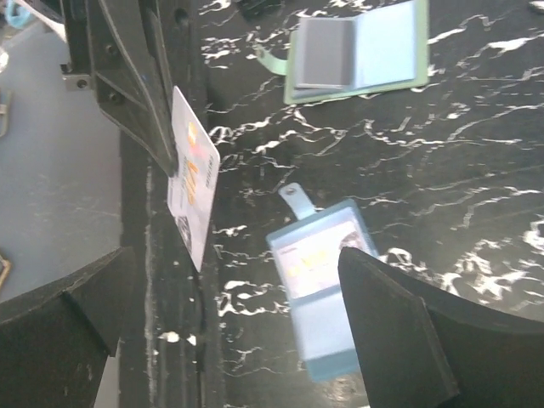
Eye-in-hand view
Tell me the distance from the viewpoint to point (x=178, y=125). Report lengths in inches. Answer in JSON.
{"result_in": 7.0}

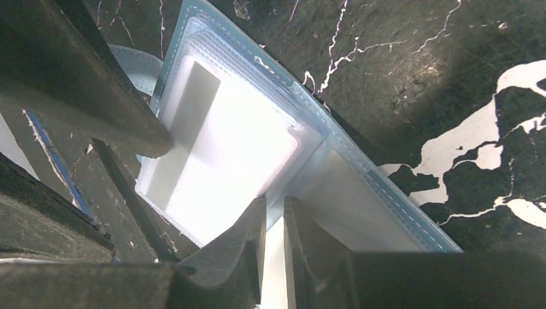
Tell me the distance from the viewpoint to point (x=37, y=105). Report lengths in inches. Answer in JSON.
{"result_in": 5.7}

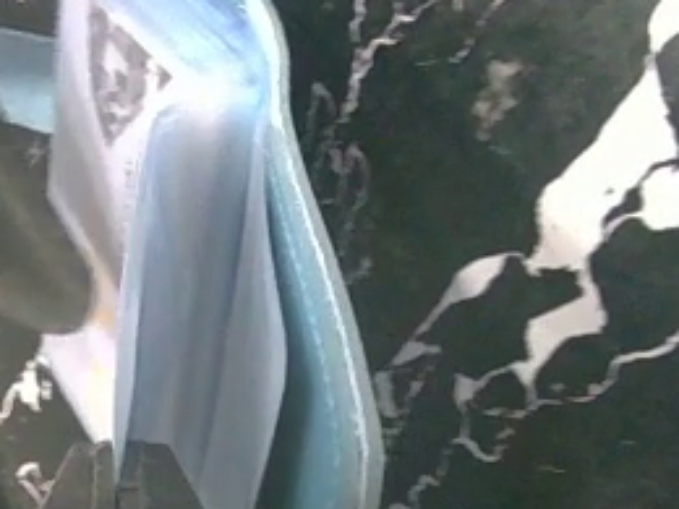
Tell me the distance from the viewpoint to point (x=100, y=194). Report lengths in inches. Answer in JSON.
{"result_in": 7.8}

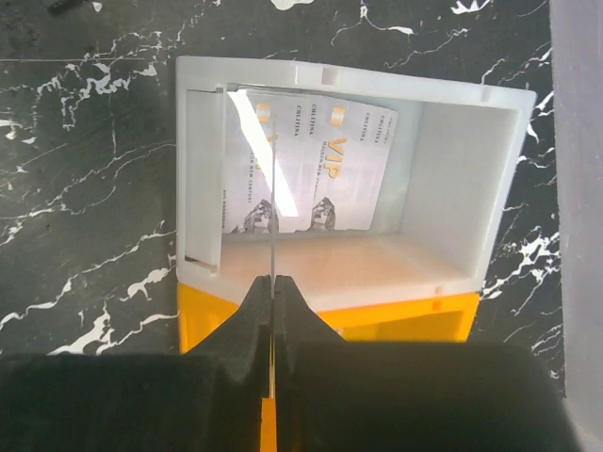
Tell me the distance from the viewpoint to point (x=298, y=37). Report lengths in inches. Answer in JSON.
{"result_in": 9.5}

